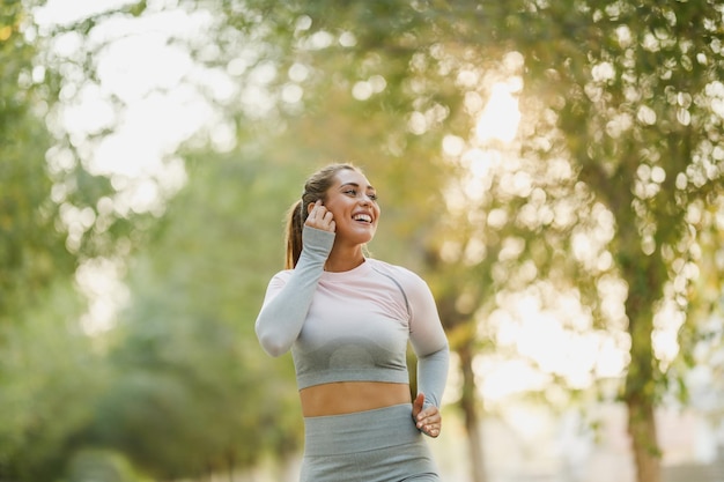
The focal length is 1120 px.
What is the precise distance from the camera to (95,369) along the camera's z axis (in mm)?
32906

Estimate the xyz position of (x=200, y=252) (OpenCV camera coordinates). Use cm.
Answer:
(-342, 25, 2367)

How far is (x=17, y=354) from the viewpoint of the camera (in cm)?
2339

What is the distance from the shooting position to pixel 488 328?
13.0 meters

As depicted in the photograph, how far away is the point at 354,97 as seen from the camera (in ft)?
42.8

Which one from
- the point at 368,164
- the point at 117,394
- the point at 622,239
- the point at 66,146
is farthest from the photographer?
the point at 117,394

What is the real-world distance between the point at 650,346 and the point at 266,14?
12.4 ft

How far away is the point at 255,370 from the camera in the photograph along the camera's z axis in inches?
1166

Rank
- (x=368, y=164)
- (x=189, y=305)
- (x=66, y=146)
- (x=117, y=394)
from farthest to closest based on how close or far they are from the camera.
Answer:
(x=117, y=394)
(x=189, y=305)
(x=368, y=164)
(x=66, y=146)

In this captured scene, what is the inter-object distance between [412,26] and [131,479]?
32.7 m

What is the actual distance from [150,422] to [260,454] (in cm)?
952

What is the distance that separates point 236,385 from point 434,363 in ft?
108

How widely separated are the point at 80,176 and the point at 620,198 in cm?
594

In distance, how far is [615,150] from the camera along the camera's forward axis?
7469 mm

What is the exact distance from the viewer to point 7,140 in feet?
32.0

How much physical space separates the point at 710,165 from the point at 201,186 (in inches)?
685

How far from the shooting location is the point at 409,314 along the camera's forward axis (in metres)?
4.13

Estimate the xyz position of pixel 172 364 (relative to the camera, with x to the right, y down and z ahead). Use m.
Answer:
(-6.41, 4.19, 37.81)

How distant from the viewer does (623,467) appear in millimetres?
27219

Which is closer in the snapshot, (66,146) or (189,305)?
(66,146)

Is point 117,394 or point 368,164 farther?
point 117,394

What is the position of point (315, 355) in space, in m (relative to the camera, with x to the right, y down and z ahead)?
(-0.16, 0.40, 3.90)

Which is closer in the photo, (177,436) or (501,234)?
(501,234)
